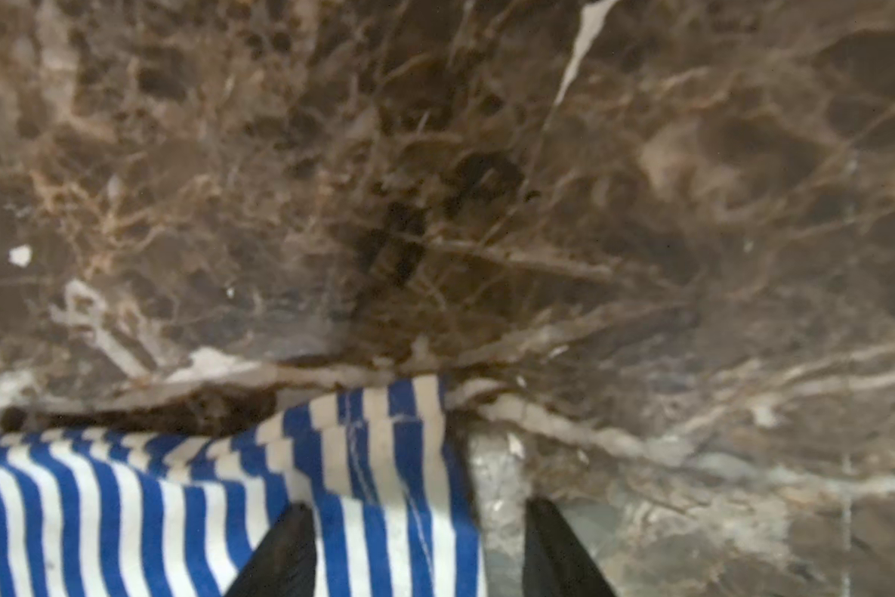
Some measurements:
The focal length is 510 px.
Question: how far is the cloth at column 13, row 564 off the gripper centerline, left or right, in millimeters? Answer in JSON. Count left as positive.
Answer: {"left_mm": 90}

